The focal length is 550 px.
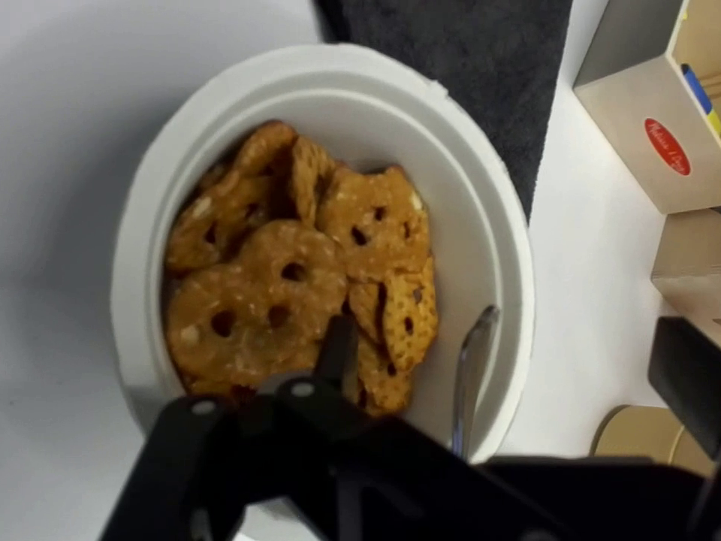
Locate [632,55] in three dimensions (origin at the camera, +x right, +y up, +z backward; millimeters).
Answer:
(160, 127, -316)

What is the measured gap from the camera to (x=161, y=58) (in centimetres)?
20.1

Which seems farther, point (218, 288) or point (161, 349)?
point (218, 288)

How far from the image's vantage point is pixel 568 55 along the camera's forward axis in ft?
1.128

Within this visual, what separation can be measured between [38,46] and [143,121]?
0.117ft

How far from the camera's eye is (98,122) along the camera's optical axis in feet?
0.618

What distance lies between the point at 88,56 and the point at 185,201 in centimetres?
6.7

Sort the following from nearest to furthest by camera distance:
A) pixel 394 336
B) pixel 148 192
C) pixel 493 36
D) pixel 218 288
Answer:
pixel 148 192, pixel 218 288, pixel 394 336, pixel 493 36

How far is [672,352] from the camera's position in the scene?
14.4 centimetres

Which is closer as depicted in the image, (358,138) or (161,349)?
(161,349)

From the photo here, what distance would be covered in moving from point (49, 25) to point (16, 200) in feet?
0.188

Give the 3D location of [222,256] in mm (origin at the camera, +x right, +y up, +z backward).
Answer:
(-43, 4, -177)

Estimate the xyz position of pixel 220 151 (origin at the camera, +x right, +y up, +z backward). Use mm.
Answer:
(-41, 35, -165)

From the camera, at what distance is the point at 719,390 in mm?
122

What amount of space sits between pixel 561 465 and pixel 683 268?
334 millimetres

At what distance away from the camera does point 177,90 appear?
20.4 centimetres

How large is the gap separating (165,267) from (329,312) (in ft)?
0.168

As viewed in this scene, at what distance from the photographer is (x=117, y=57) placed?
19.3 cm

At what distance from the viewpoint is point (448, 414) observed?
208 millimetres

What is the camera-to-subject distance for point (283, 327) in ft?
0.578

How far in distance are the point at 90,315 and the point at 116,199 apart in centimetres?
3.9

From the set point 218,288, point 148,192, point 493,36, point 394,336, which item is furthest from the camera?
point 493,36
